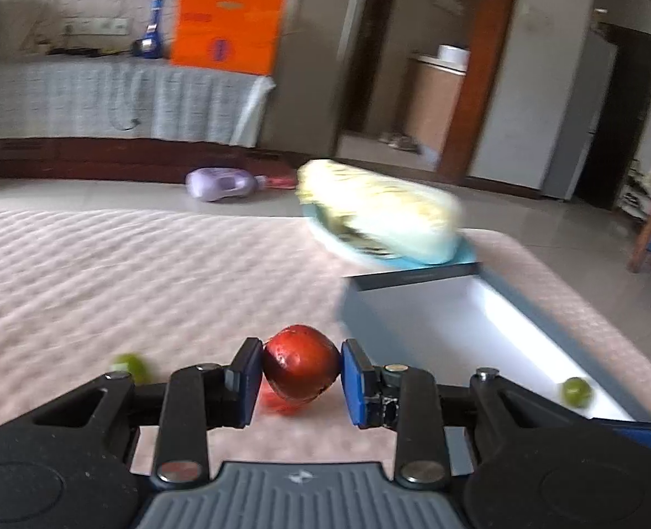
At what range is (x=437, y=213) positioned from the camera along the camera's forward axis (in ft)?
1.44

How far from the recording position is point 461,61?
278.3 cm

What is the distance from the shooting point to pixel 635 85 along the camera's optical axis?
3082mm

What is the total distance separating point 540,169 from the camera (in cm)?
290.6

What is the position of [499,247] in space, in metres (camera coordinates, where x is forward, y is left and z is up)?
(0.594, -0.266, 0.024)

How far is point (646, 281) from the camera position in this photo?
7.083 feet

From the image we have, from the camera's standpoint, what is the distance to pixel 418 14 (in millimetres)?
3081

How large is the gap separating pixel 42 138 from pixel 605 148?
448.3cm

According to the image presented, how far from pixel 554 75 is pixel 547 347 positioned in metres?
2.95

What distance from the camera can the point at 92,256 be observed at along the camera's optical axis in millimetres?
348

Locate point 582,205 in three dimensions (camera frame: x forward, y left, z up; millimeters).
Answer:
(3429, -2506, 552)

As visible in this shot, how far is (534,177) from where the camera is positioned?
9.630 feet

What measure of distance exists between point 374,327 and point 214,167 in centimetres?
152.2

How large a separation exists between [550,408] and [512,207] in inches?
115.37

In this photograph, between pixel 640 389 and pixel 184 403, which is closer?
pixel 184 403

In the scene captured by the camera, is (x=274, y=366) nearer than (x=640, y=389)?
Yes

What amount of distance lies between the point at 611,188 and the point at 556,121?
1.51 m

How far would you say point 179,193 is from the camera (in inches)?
63.49

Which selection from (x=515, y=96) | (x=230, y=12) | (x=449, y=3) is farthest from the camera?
(x=449, y=3)

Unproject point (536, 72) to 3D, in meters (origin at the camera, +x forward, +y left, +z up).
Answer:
(2.395, -1.498, 1.326)

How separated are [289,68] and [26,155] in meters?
1.33

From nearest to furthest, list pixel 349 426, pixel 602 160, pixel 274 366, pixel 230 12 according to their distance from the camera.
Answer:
pixel 274 366 < pixel 349 426 < pixel 230 12 < pixel 602 160
